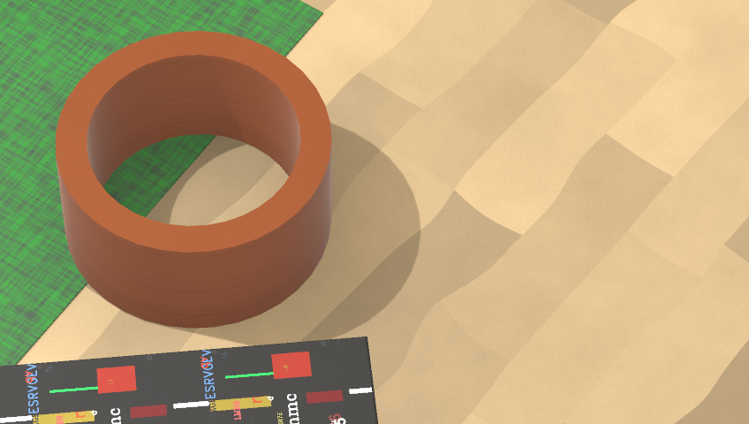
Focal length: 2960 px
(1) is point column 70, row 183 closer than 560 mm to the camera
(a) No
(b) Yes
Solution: a
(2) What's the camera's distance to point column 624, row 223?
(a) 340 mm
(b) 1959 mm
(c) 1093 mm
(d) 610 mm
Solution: c
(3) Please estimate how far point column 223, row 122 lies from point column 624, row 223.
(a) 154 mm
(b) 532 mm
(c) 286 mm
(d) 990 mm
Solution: a
